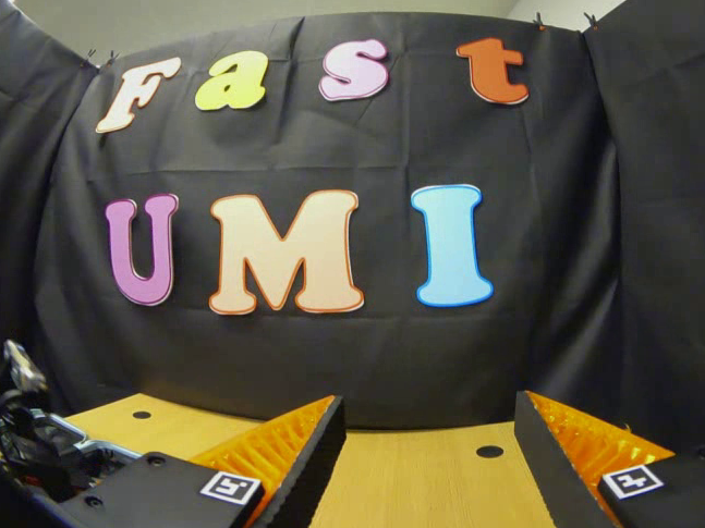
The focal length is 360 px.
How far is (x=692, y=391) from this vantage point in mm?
431

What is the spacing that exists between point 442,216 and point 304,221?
30.8cm

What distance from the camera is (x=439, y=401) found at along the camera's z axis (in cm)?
71.4

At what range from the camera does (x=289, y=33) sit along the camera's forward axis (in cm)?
81.6

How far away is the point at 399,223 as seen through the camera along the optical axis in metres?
0.75

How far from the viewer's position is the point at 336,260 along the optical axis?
752mm

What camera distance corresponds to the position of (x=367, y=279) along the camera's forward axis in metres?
0.74

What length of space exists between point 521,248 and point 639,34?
0.84m

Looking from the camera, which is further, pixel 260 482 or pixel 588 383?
pixel 588 383

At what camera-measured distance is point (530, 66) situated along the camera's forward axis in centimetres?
75.5

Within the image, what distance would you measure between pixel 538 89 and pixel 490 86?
0.15 meters

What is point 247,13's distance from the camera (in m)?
1.81

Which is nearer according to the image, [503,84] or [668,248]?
[668,248]

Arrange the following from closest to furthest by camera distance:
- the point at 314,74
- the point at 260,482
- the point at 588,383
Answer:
1. the point at 260,482
2. the point at 588,383
3. the point at 314,74

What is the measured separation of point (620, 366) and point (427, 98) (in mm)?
955

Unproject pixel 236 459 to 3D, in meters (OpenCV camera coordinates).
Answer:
(-0.045, 0.078, 0.101)

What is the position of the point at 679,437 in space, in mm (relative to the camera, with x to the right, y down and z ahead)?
(699, 490, 426)

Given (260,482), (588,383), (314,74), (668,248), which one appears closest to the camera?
(260,482)

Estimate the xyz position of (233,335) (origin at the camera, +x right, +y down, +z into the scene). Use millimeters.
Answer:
(-280, 187, 757)

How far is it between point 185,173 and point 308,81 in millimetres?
417

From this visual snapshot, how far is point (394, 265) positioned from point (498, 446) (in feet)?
1.67

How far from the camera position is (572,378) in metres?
0.69
